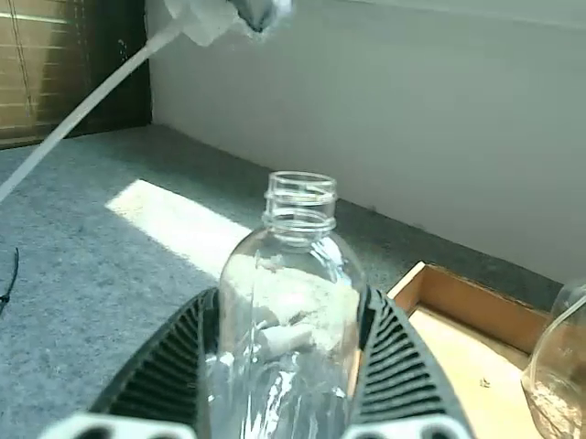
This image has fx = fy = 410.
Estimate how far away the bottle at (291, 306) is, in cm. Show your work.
True size ≈ 3.8 cm
Edge pixels: (219, 301), (356, 312)
Apparent size = √((356 - 219)² + (312 - 301)²) = 137 px
Depth = focal length × true size / apparent size = 410 × 3.8 / 137 = 11.4 cm
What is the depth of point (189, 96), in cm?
67.3
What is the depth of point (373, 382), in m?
0.09
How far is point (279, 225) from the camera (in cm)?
11.1
